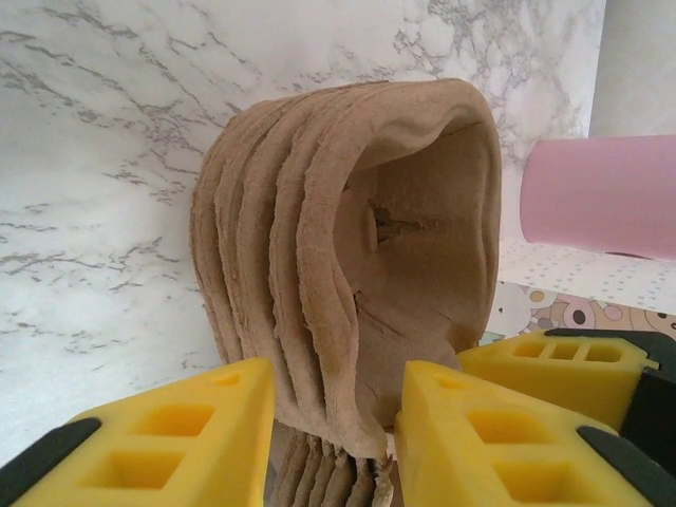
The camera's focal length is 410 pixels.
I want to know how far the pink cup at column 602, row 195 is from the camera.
0.350m.

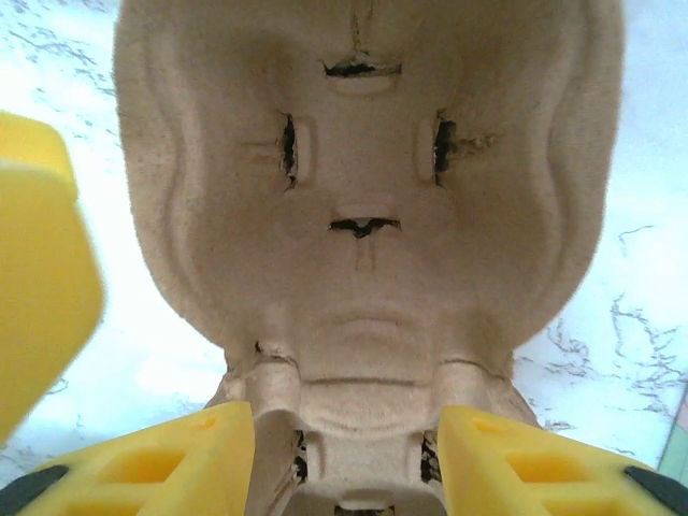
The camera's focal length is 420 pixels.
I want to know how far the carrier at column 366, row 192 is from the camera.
0.133m.

